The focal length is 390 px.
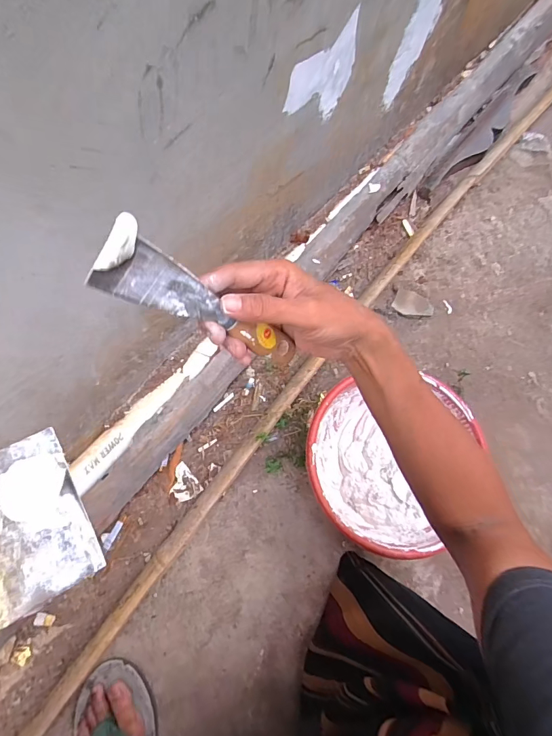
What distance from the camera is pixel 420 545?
0.530 meters

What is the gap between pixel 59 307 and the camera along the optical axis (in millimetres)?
363

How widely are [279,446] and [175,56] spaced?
505 millimetres

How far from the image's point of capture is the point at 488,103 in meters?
0.882

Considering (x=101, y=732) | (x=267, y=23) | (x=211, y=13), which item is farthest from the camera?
(x=101, y=732)

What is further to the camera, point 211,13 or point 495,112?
point 495,112

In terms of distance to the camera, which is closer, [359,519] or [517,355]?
[359,519]

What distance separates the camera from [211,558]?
23.20 inches

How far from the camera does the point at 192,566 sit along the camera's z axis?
583mm

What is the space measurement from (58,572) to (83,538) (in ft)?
0.076

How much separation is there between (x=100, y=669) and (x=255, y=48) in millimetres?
735

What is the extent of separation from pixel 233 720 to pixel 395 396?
509 millimetres

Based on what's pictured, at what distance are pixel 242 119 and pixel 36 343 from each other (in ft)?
0.989

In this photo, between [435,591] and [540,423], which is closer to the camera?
[435,591]

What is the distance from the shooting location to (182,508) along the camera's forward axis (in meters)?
0.606

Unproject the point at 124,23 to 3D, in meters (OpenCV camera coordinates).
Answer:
(-0.099, -0.224, 0.257)

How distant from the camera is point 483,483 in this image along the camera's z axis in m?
0.337

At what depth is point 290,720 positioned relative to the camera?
526 millimetres

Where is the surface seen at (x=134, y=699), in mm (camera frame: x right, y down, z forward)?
(-182, 427, 509)

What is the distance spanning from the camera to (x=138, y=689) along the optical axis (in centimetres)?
51.4

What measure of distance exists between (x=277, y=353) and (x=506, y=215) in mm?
760

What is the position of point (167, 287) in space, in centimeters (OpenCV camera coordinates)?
(-6.7, -4.9, 24.3)

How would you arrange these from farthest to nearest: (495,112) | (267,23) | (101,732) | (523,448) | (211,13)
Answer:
(495,112) > (523,448) > (101,732) > (267,23) > (211,13)
